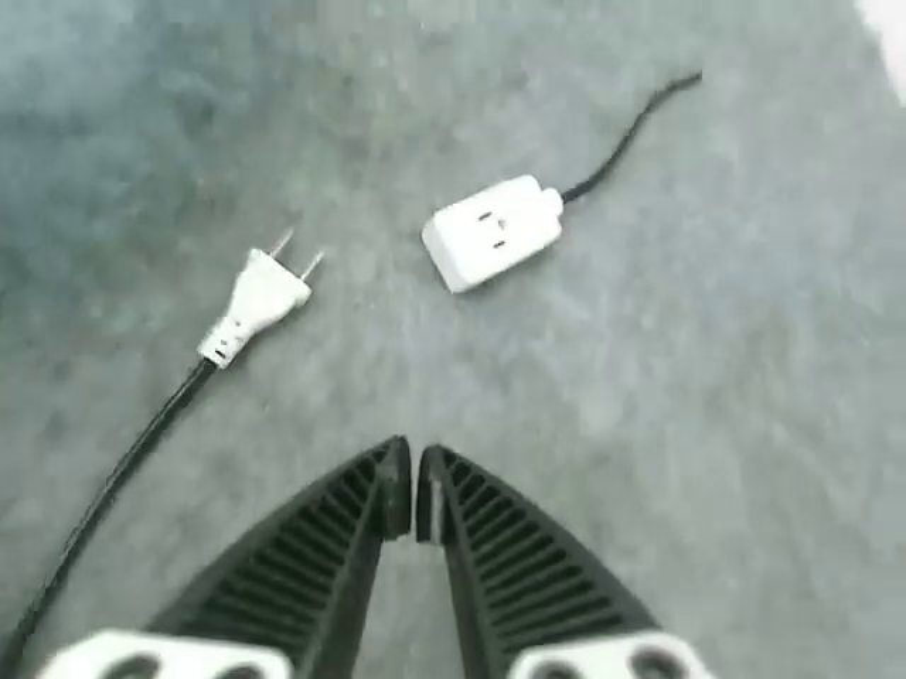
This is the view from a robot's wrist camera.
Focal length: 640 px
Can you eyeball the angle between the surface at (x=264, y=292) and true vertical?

82 degrees

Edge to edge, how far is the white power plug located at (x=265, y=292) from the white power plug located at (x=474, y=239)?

1.5 in

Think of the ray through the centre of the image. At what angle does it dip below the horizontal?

67 degrees

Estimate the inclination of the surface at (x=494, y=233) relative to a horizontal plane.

13 degrees

